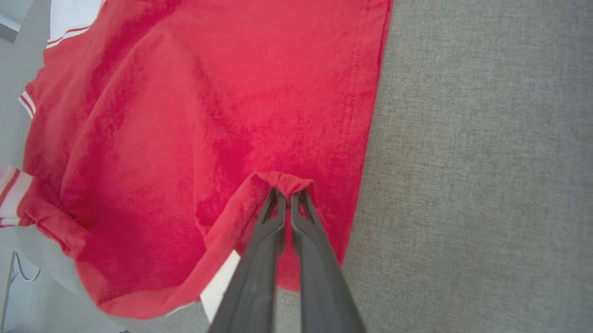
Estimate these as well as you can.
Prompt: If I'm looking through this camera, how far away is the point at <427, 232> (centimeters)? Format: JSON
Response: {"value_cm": 12.5}

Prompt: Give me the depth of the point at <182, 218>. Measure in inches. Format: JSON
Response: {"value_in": 6.7}

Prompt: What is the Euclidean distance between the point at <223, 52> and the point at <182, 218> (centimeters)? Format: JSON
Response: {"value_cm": 13.1}

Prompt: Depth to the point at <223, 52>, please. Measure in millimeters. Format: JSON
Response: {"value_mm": 176}

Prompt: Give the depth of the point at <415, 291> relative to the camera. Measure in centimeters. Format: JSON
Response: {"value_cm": 12.5}

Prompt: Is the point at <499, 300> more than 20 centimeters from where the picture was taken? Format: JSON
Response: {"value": false}

